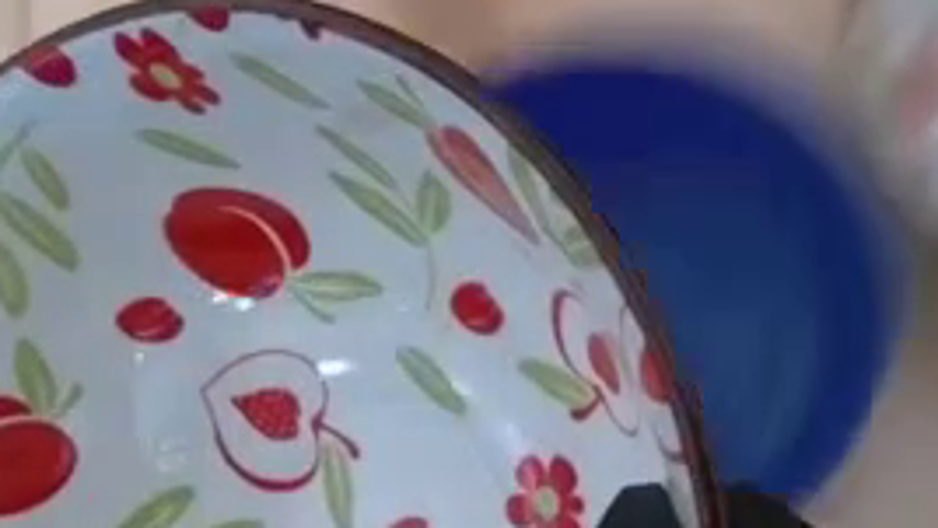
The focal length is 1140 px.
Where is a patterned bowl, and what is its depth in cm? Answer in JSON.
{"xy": [229, 407], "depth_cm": 14.7}
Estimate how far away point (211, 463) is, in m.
0.148
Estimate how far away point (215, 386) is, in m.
0.147
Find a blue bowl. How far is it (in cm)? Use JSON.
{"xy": [757, 236], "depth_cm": 27.5}
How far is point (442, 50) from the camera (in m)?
0.309
